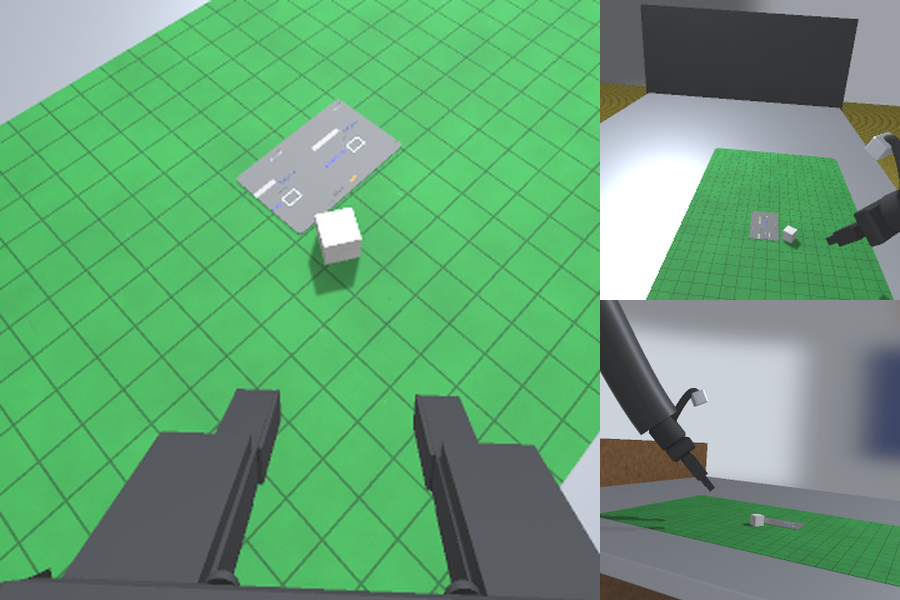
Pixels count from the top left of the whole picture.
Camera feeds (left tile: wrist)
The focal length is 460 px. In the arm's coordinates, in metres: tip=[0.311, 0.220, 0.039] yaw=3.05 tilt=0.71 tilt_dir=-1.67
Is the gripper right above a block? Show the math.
Block: at (338, 235)
Spot straight below the gripper: (345, 434)
Gap right in the picture ~ -0.006 m
Gap up in the picture ~ 0.092 m
Picture right, in the arm's axes = (cos(yaw), sin(yaw)) = (cos(3.05), sin(3.05)) = (-0.996, 0.091)
Picture up, in the arm's axes = (-sin(yaw), cos(yaw)) = (-0.091, -0.996)
Move = gap right * picture right + gap up * picture up = -0.006 * (-0.996, 0.091) + 0.092 * (-0.091, -0.996) = (-0.002, -0.092) m
New position = tip + move = (0.311, 0.220) + (-0.002, -0.092) = (0.309, 0.128) m
Distance to move = sqrt((-0.002)**2 + (-0.092)**2) = 0.092 m
Lined up (within 0.02 m)? 0.092 >= 0.02, so no
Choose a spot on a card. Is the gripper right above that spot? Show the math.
Card: at (318, 164)
Spot straight below the gripper: (345, 434)
Gap right in the picture ~ -0.020 m
Gap up in the picture ~ 0.150 m
Picture right, in the arm's axes = (cos(yaw), sin(yaw)) = (cos(3.05), sin(3.05)) = (-0.996, 0.091)
Picture up, in the arm's axes = (-sin(yaw), cos(yaw)) = (-0.091, -0.996)
Move = gap right * picture right + gap up * picture up = -0.020 * (-0.996, 0.091) + 0.150 * (-0.091, -0.996) = (0.006, -0.151) m
New position = tip + move = (0.311, 0.220) + (0.006, -0.151) = (0.317, 0.069) m
Distance to move = sqrt(0.006**2 + (-0.151)**2) = 0.151 m
Lined up (within 0.02 m)? 0.151 >= 0.02, so no
